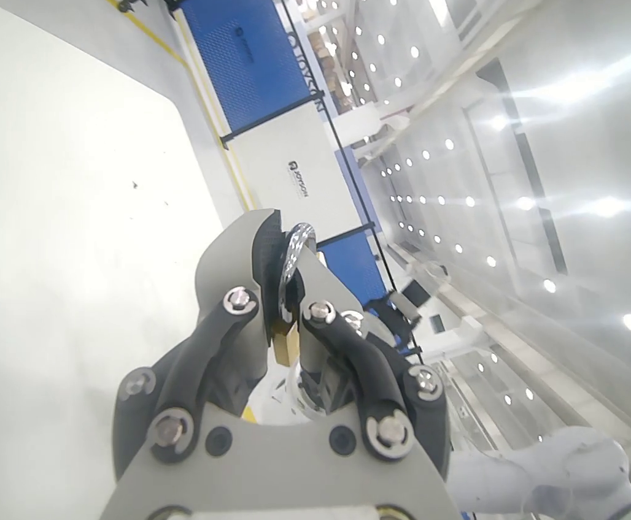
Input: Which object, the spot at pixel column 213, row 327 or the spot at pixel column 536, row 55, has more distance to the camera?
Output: Farther: the spot at pixel column 536, row 55
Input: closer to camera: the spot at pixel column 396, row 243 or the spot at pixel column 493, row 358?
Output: That would be the spot at pixel column 493, row 358.
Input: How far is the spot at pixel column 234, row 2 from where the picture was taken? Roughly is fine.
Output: 2.6 meters, roughly.
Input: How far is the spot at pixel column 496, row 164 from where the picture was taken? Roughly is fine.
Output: Maybe 4.7 meters.
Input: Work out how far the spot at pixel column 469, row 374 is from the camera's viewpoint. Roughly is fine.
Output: It's roughly 6.0 meters from the lens.
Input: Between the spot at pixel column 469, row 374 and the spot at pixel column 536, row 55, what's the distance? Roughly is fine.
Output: Somewhere around 5.4 meters.
